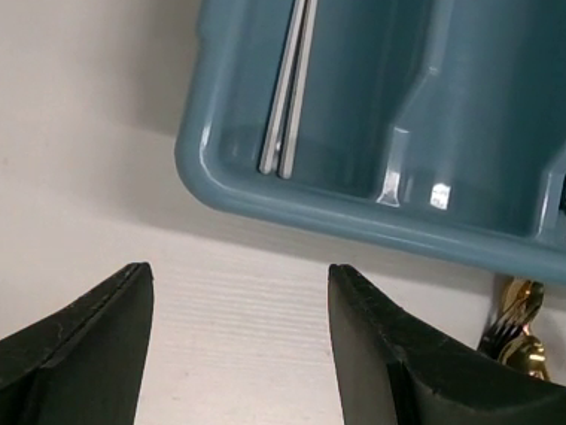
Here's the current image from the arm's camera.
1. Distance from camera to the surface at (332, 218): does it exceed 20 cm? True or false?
True.
